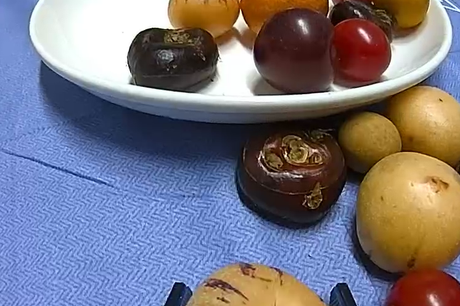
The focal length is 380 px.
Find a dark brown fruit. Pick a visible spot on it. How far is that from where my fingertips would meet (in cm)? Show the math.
Where the fingertips would meet: at (260, 295), depth ≈ 13.1 cm
Dark brown fruit: at (292, 173), depth ≈ 13.6 cm
Forward = object depth − fingertip depth = 13.6 − 13.1 = 0.5 cm
Right of the fingertips ≈ 1.1 cm
Down from the fingertips ≈ -4.3 cm
Distance = √(forward² + right² + down²) = √(0.5² + 1.1² + (-4.3)²) = 4.5 cm
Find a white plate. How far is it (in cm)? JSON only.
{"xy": [87, 20], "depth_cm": 20.7}
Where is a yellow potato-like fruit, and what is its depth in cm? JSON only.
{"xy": [210, 9], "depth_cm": 17.8}
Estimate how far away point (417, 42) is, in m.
0.201
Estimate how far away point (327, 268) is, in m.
0.137
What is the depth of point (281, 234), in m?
0.144
